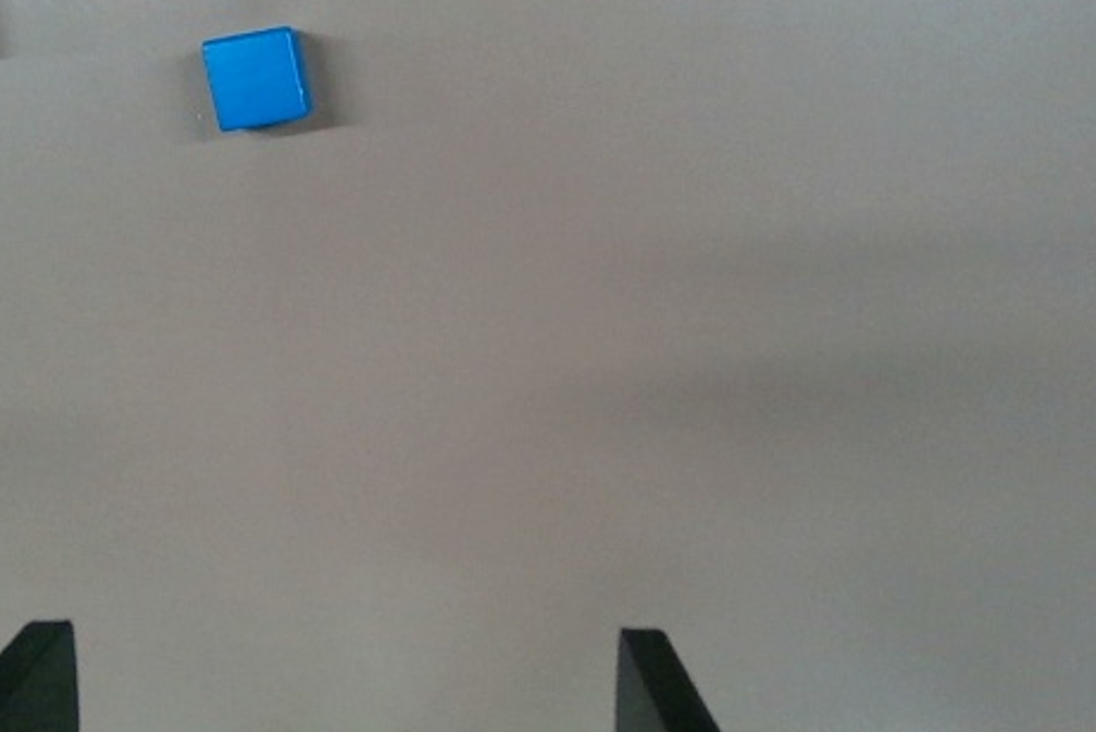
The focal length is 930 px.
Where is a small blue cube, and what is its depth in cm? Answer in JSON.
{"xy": [256, 70], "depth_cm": 50.2}
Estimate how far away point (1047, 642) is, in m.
0.663
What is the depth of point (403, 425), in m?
0.610
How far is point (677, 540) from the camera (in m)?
0.636
